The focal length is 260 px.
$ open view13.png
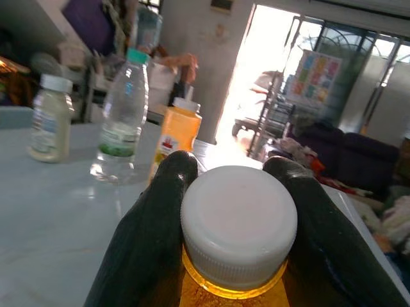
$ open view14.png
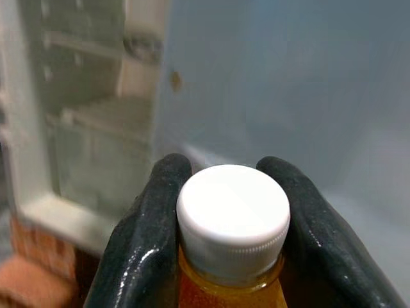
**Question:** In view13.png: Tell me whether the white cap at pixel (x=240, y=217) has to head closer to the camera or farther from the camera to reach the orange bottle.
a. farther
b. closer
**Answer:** a

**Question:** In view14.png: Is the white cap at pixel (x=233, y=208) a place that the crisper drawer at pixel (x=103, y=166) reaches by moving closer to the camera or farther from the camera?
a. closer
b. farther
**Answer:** a

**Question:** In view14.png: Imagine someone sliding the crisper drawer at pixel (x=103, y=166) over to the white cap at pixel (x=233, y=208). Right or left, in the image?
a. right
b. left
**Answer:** a

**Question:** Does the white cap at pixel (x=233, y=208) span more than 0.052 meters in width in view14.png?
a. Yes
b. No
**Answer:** b

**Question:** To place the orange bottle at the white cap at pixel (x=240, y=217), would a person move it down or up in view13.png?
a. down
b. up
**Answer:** a

